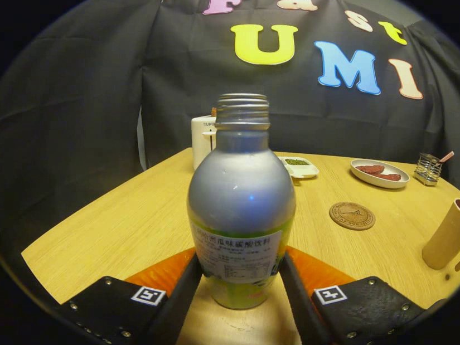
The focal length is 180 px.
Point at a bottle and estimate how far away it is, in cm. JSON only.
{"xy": [242, 197], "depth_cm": 8.0}
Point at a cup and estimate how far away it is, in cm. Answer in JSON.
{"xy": [203, 123], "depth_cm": 41.6}
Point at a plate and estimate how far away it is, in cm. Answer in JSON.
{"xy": [373, 180], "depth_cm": 39.5}
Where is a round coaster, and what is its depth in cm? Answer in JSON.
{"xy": [351, 215], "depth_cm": 27.7}
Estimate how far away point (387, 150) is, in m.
0.684
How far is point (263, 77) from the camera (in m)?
0.676
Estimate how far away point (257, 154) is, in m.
0.089
